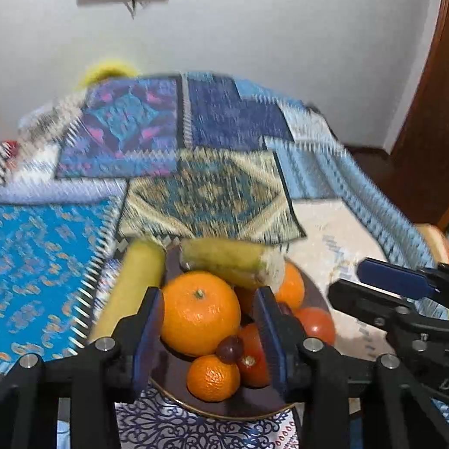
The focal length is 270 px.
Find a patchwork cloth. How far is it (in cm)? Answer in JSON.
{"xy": [225, 194], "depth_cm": 37.3}
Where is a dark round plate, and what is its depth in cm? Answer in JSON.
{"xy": [249, 402], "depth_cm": 17.0}
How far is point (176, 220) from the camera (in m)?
0.327
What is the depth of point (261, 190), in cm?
38.8
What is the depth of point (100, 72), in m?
1.040
